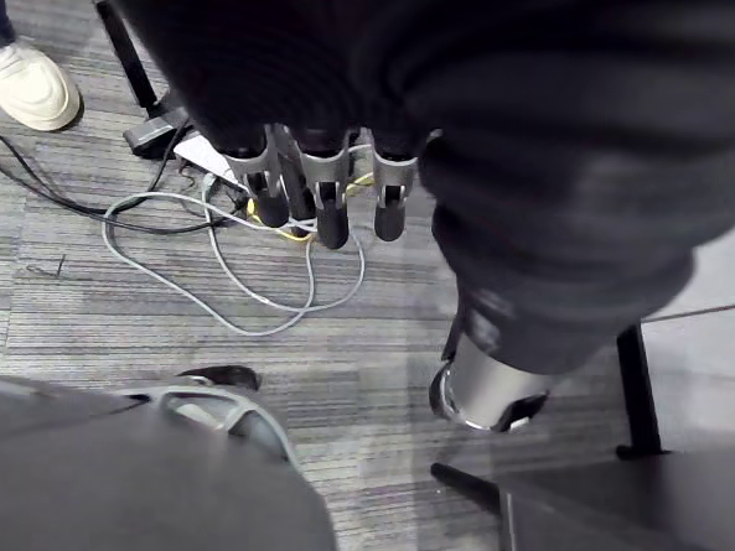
Question: Which of these is closer to the viewer: the spot at pixel [534, 268] or the spot at pixel [218, 120]?
Answer: the spot at pixel [534, 268]

Question: which is deeper the spot at pixel [537, 268] or the spot at pixel [620, 95]
Answer: the spot at pixel [537, 268]

Question: Please compute the straight-line distance between the spot at pixel [32, 358] and the spot at pixel [534, 268]. A rough figure will do.
Answer: about 67 centimeters

Question: what is distance of the spot at pixel [32, 358] to the camera
A rough figure will do.
Answer: about 52 centimeters

